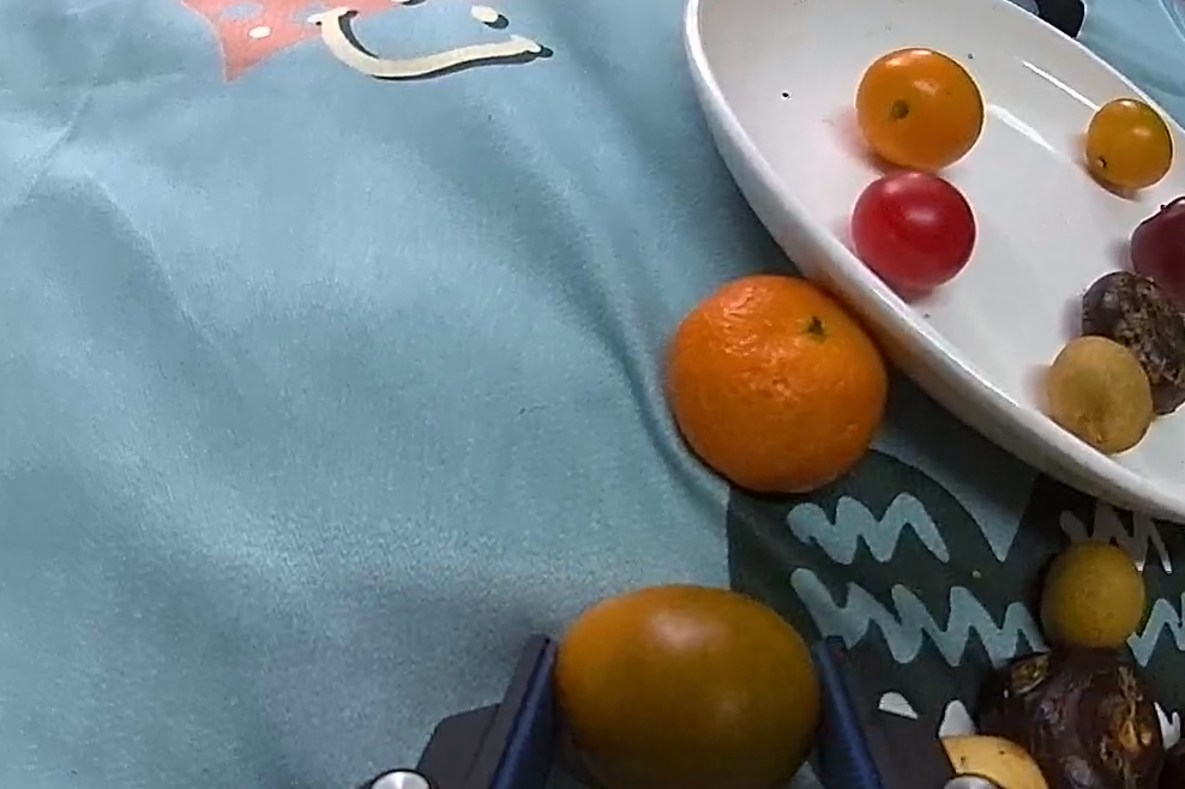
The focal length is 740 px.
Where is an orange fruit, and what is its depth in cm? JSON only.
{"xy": [779, 384], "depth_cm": 13.2}
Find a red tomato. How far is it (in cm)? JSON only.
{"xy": [912, 227], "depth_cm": 15.6}
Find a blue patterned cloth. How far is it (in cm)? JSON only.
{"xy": [186, 390], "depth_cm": 12.8}
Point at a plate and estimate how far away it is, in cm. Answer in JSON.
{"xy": [786, 26], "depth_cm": 22.0}
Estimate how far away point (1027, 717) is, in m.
0.125
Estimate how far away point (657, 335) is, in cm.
16.2
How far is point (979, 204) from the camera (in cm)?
21.3
